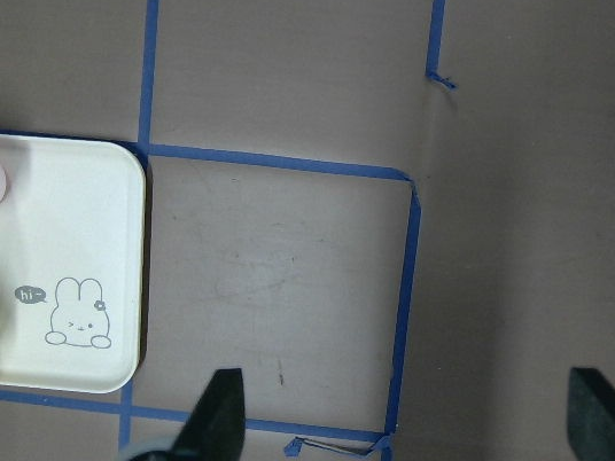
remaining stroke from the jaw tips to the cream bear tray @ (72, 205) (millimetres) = 307
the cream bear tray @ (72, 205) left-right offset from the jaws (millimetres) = 273 to the left
